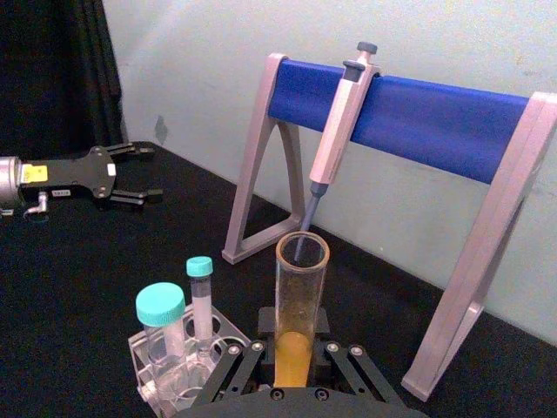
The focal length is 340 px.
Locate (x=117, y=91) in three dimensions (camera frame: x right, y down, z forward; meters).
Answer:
(-0.437, -0.325, 0.933)

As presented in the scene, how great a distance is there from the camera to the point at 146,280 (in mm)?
441

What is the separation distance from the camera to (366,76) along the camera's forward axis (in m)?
0.311

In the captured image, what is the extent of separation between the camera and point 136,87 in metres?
0.877

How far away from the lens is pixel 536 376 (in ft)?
1.138

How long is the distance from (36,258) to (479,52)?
0.600m

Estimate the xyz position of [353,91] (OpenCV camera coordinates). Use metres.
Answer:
(0.071, -0.107, 0.312)

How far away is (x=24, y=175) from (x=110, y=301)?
170 millimetres

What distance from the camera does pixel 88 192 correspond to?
1.283 ft

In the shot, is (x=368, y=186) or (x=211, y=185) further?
(x=211, y=185)

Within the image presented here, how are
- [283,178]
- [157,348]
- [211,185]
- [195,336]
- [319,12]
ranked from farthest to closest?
[211,185]
[283,178]
[319,12]
[195,336]
[157,348]

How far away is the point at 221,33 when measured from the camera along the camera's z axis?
603 millimetres

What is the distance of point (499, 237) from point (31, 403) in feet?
1.369

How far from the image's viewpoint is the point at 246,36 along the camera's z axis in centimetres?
56.5

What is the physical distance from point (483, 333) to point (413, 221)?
0.155 metres

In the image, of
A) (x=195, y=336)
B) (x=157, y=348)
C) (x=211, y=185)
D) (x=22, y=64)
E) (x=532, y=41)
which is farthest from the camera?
(x=22, y=64)

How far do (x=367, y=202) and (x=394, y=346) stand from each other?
0.208m

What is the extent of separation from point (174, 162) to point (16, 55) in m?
0.450

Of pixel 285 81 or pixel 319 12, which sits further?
pixel 319 12

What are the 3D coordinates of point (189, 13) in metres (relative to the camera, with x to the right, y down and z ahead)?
(-0.165, -0.371, 0.644)

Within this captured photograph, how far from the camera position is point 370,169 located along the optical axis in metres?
0.485

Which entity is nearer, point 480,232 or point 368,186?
point 480,232

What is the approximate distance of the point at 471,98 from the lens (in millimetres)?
272
